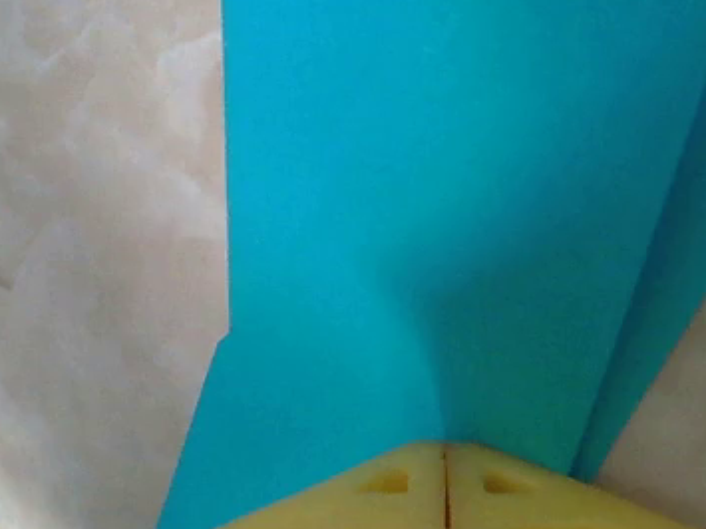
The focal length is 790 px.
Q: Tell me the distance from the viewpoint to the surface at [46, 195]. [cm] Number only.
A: 15.2
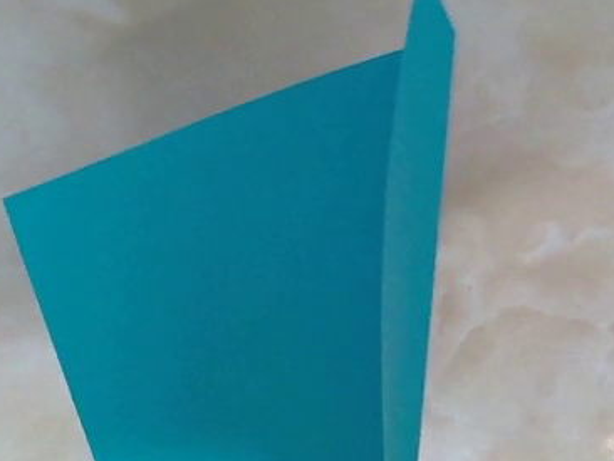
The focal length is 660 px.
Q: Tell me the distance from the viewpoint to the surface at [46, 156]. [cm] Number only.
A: 15.9
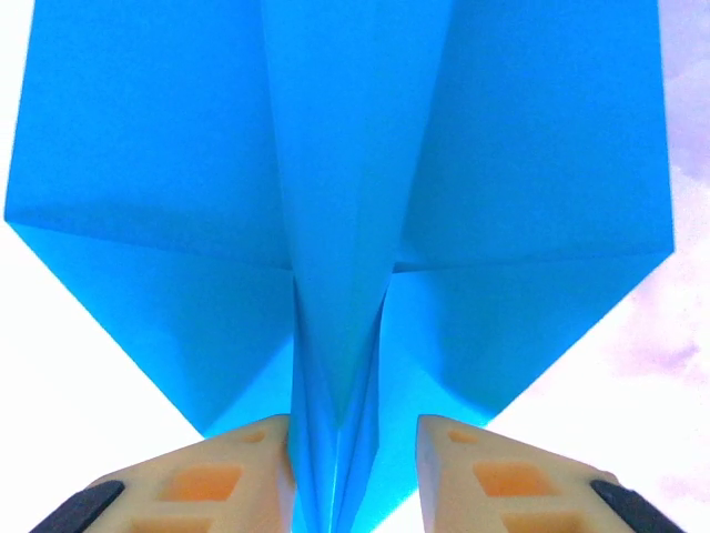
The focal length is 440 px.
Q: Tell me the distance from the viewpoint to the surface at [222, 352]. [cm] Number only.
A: 9.1
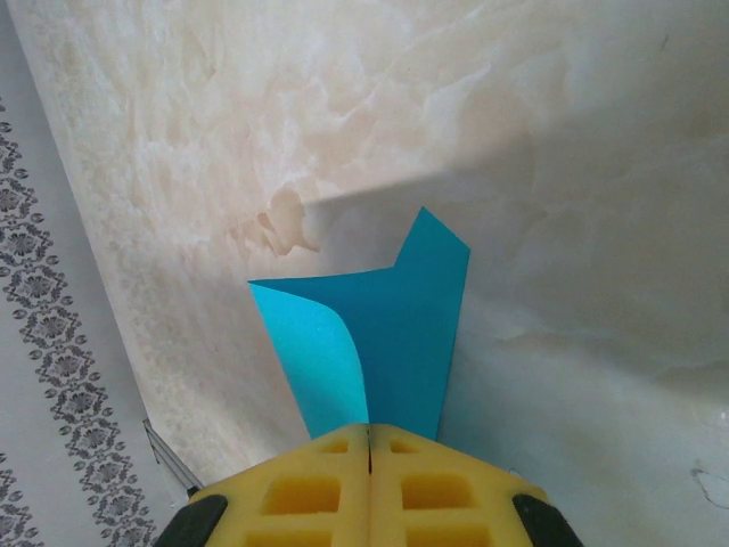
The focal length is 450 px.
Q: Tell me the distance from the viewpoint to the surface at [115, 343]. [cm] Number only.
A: 66.4
